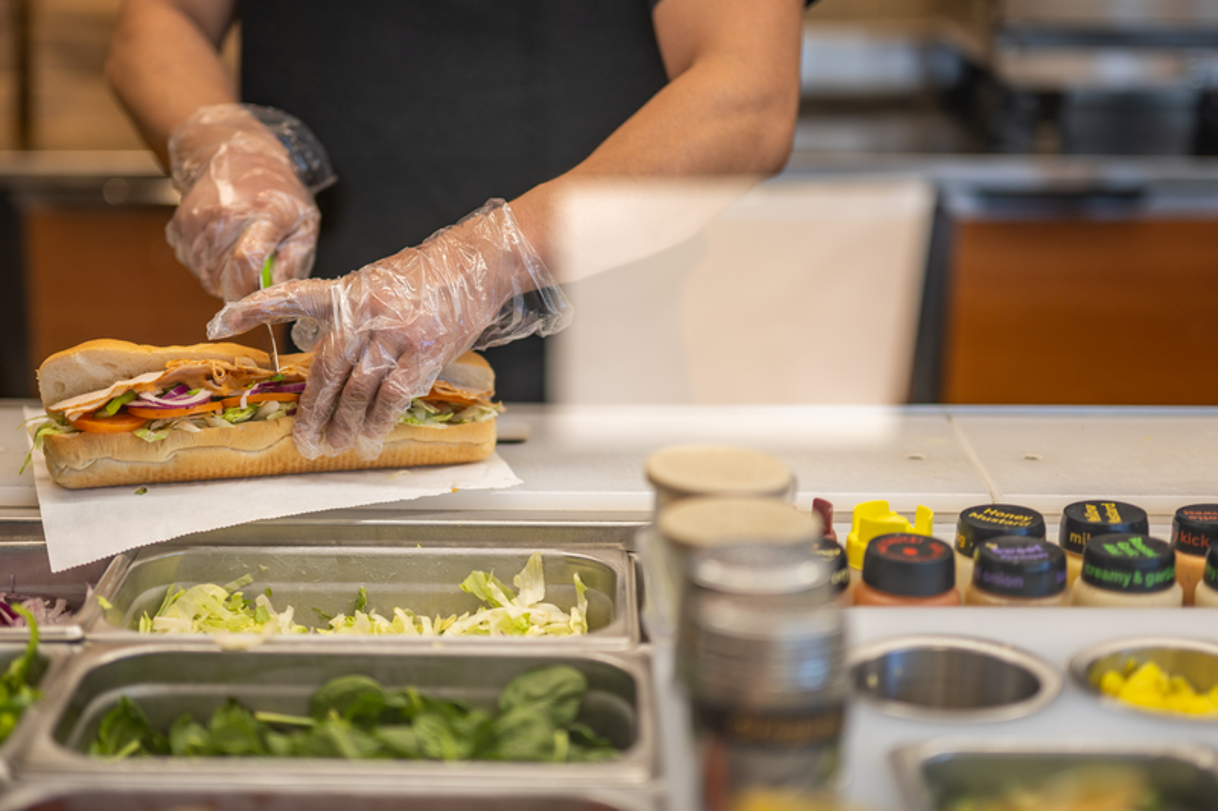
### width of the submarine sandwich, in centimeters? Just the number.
8.5

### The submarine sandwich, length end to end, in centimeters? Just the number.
28.5

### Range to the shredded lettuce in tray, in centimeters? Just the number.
99.8

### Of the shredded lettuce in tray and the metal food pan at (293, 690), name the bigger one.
metal food pan

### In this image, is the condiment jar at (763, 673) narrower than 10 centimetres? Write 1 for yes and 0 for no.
1

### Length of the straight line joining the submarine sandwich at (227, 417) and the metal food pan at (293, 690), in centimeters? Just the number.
27.1

